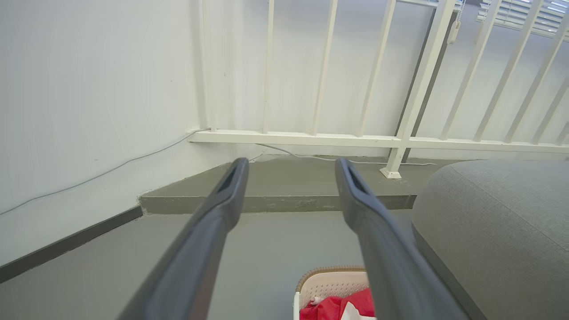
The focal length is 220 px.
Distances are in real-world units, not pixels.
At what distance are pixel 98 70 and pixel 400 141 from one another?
1.021m

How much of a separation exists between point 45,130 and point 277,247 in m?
0.663

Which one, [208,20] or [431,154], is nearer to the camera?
[208,20]

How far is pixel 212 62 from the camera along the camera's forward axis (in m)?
0.735

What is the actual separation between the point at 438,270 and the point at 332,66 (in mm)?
829

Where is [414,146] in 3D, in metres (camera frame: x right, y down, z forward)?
(0.549, -0.024, 0.896)

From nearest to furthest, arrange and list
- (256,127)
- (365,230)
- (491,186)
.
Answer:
(365,230) < (491,186) < (256,127)

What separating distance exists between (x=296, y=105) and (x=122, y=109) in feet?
2.235

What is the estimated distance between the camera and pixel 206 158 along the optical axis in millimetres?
873

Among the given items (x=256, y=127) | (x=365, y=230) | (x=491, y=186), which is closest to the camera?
(x=365, y=230)

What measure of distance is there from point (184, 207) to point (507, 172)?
94.5 centimetres

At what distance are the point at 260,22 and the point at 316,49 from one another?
25.8 cm

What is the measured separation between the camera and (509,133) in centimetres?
94.1

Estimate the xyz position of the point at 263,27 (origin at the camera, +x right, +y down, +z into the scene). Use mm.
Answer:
(-80, -495, 849)

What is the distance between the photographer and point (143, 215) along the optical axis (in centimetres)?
73.5

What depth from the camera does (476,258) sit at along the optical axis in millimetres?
450

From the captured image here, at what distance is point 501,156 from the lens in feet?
3.416

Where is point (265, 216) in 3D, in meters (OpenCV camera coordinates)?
(-0.065, 0.234, 0.782)

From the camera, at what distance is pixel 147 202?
720 millimetres

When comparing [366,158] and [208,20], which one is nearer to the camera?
[208,20]

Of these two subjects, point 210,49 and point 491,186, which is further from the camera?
point 210,49

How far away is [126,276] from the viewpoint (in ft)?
1.779

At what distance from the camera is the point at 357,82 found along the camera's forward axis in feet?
3.277
